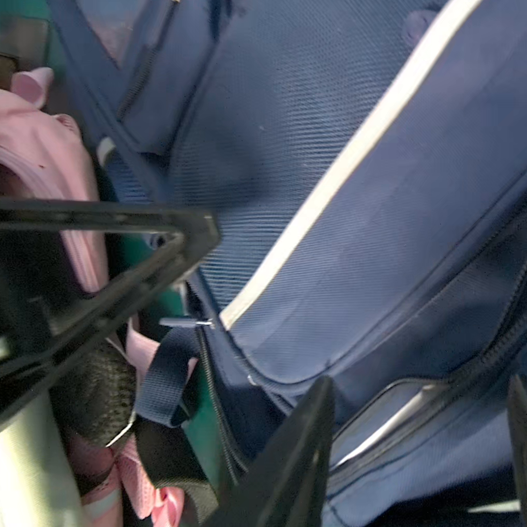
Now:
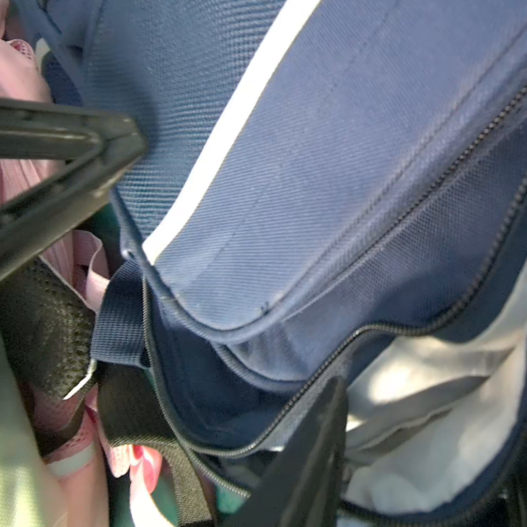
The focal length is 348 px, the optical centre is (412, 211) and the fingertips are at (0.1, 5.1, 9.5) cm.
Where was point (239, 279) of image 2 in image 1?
[303, 342]
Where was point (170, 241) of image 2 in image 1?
[244, 311]
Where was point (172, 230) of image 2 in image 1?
[246, 302]
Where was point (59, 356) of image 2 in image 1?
[105, 408]
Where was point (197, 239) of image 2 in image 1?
[267, 310]
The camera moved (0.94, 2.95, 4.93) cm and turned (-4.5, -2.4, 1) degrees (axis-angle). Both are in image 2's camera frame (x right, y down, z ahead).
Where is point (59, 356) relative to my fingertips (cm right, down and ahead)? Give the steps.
Same point in image 1: (105, 408)
Lens distortion: small
With the camera's turn undone = (105, 408) rotated by (4.5, 2.4, -1) degrees = (144, 372)
Parallax in x = 144 − 59 = 85 px
Pixels from centre = 144 − 412 = -268 px
Depth = (focal length × move right − pixels from centre × move ahead) ÷ parallax = (348 × 0.94 − (-268) × 4.93) ÷ 85 = (327.12 − (-1321.24)) ÷ 85 = 1648.36 ÷ 85 = 19.4 cm
Right of the camera ≈ -19.7 cm
Down from the camera ≈ 7.6 cm
Offset = (right, down, depth) − fingertips = (-19.7, 7.6, 19.4) − (0.1, 5.1, 9.5) = (-19.8, 2.5, 9.9) cm
Between the fingers? no
